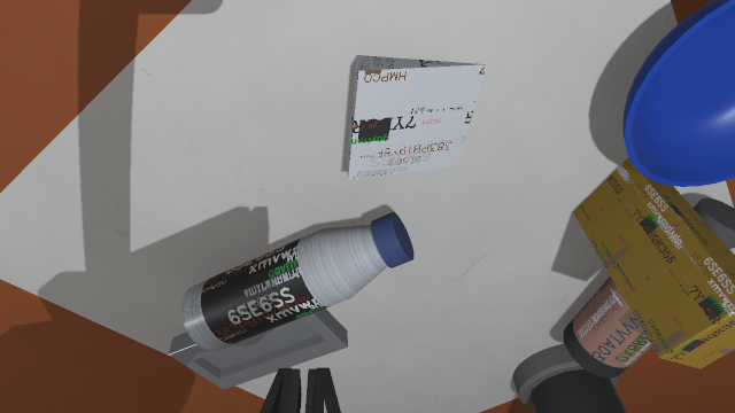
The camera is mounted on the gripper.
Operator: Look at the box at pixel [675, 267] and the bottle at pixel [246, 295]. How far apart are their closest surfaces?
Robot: 104 millimeters.
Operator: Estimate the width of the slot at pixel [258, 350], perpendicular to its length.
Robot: 32 millimeters.
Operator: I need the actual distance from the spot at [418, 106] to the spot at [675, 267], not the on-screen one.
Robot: 147 millimeters.
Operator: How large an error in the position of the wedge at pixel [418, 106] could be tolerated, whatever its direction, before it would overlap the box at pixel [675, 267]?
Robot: 88 millimeters.
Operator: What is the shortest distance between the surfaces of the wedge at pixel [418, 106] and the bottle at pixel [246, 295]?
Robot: 24 millimeters.
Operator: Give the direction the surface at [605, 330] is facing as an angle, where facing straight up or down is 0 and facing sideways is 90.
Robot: 60°.
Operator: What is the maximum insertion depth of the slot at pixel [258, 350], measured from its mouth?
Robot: 8 millimeters.
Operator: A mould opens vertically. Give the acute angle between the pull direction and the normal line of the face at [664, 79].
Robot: 0°.
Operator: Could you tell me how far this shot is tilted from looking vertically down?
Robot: 42°.
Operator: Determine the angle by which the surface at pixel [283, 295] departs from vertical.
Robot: 59°.
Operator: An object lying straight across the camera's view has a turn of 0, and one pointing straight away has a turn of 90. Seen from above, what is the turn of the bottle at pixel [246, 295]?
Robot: 28°.
